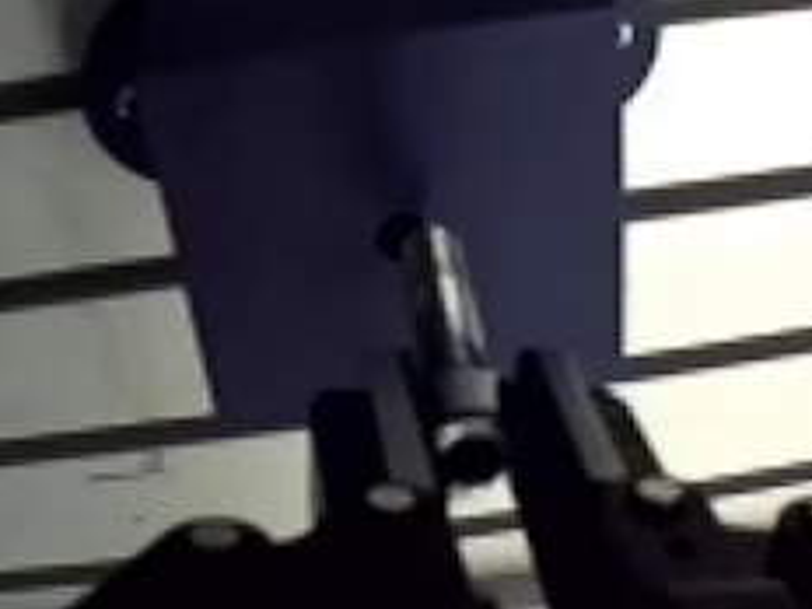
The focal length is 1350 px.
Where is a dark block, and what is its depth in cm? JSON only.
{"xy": [386, 64], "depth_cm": 19.9}
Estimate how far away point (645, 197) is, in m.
0.302
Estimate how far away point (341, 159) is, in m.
0.209
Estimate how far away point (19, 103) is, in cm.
29.0
